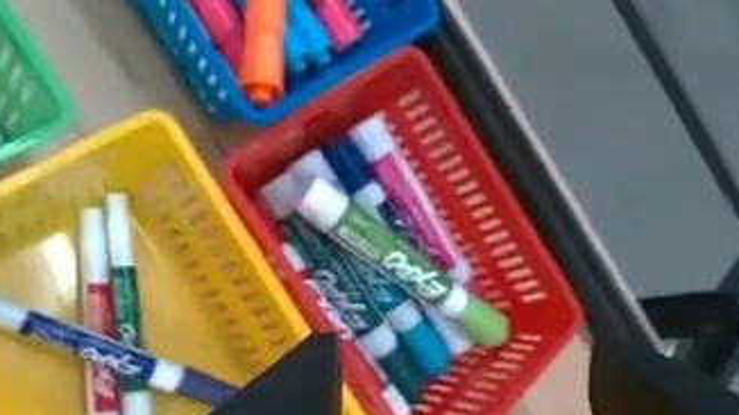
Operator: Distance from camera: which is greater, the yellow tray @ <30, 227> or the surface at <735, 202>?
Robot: The surface at <735, 202> is farther.
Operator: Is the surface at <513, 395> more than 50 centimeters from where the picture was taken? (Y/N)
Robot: N
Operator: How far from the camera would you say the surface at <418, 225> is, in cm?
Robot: Estimated at 35.3 centimeters.
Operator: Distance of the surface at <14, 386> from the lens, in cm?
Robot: That's 27.0 centimeters.
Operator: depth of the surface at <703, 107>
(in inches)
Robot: I'd say 77.1 inches.
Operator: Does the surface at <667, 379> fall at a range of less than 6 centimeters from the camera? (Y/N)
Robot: N
